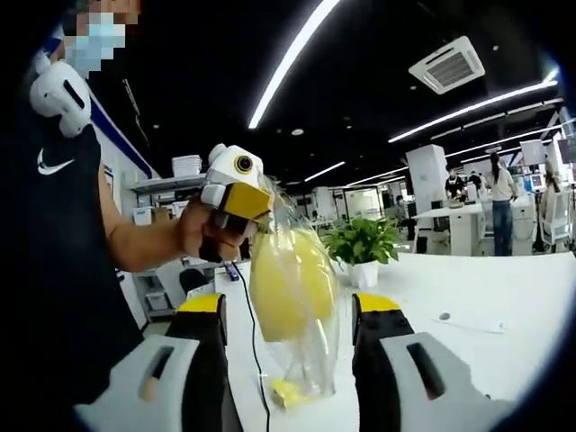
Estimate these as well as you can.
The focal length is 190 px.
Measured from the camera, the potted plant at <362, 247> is 71 centimeters away.
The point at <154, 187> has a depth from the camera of 210 centimeters.
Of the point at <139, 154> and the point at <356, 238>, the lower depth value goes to the point at <356, 238>.
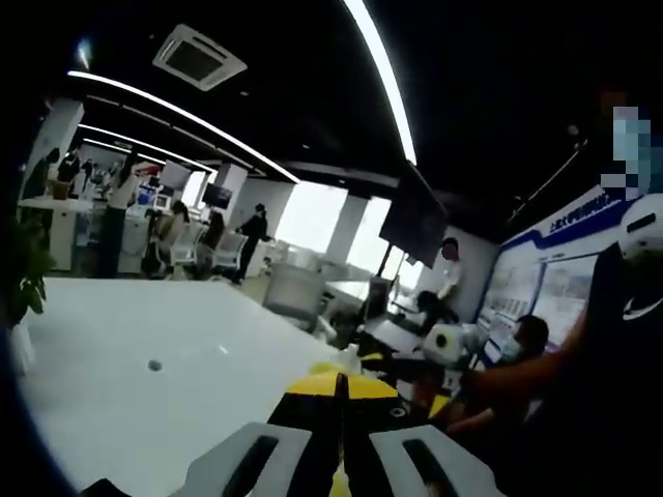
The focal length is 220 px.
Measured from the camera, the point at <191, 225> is 216 centimeters away.
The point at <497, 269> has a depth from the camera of 349 centimeters.
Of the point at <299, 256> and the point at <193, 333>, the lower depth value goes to the point at <193, 333>.
